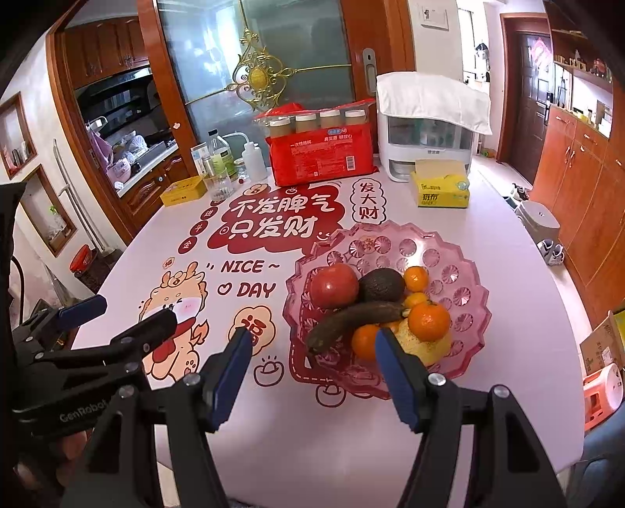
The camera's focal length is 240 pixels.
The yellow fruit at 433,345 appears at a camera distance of 8.6 inches.
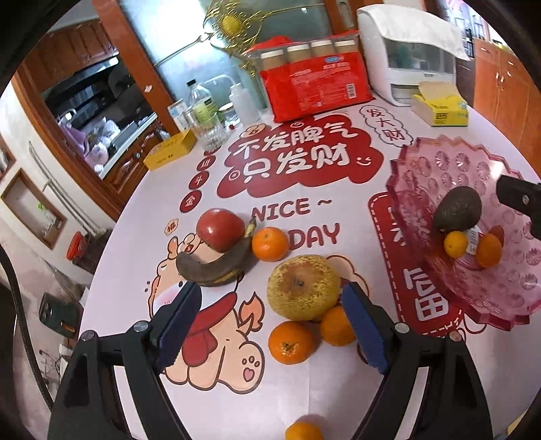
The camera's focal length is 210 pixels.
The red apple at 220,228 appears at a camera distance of 10.2 inches.
